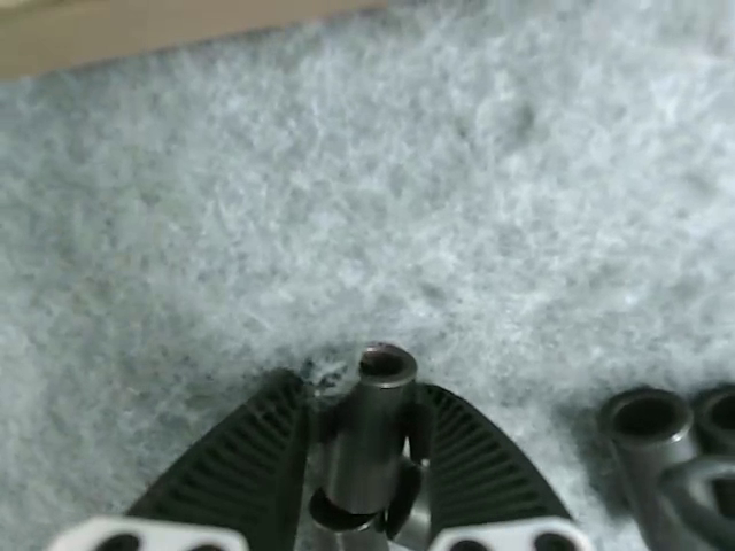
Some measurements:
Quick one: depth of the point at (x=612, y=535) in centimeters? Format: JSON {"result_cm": 11.5}
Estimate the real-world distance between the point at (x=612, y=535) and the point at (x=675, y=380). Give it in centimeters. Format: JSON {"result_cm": 4.1}
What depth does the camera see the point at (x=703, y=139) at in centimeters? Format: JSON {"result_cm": 8.2}
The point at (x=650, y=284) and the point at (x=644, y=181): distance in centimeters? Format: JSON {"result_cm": 1.9}
